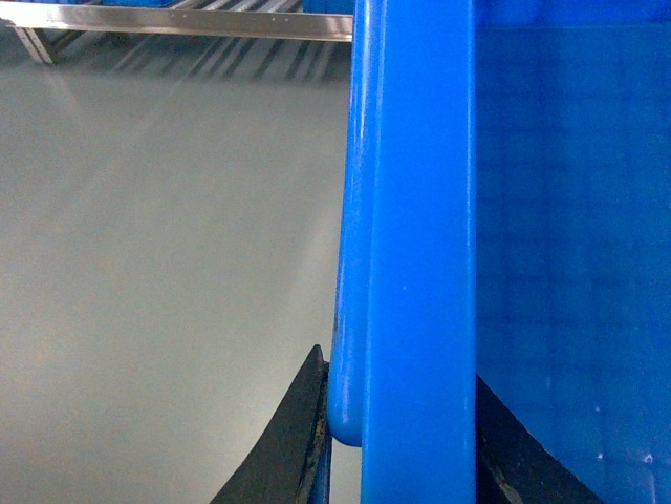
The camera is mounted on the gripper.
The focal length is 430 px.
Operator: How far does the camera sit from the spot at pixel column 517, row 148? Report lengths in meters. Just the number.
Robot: 0.231
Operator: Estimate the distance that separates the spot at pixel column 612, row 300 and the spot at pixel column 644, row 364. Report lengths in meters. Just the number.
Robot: 0.033
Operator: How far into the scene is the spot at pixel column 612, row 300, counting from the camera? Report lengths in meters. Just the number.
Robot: 0.211
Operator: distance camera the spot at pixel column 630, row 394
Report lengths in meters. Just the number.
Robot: 0.203
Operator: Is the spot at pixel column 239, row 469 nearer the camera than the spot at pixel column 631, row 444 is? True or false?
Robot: True
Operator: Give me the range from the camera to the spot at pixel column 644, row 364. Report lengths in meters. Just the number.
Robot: 0.203
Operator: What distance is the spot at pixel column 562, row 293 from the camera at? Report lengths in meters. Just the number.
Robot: 0.217
